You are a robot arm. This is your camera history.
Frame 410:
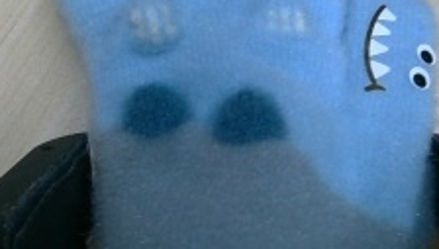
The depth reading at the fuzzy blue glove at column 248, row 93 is 8.6 cm.
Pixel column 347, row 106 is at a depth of 8.8 cm.
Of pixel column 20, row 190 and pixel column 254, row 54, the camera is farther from pixel column 254, row 54.
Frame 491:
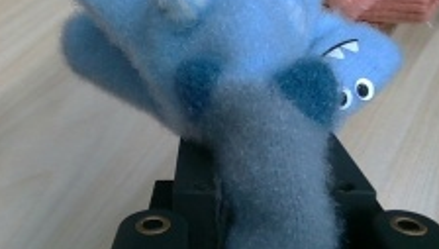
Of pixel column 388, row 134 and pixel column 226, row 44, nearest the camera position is pixel column 226, row 44.
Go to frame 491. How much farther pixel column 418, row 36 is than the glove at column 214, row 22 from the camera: 18.1 cm.
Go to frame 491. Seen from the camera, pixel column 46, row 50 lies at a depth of 21.4 cm.
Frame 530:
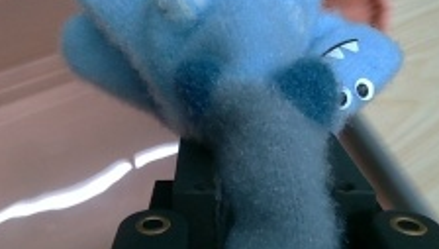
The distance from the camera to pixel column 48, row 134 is 22.4 cm.
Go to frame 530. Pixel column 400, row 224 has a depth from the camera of 7.3 cm.
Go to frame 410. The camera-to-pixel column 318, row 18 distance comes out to 9.5 cm.
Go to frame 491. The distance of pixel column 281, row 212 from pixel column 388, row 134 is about 17.7 cm.
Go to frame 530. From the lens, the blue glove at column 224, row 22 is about 9.1 cm away.
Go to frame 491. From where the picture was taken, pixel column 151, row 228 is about 7.4 cm away.
